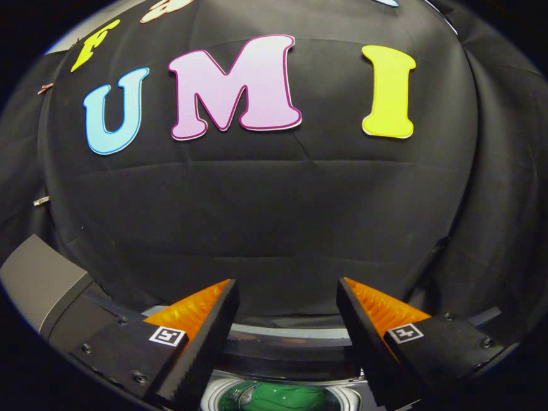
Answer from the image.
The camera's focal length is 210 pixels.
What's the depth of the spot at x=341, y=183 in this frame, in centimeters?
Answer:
50.2 cm.
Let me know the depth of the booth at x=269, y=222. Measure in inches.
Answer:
22.5 in.
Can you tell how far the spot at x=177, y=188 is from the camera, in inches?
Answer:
22.4 in.
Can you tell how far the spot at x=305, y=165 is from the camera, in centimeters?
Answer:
49.5 cm.
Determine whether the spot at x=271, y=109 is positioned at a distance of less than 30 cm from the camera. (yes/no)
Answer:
No.
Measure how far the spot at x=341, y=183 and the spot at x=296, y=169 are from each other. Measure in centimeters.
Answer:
12.1 cm.
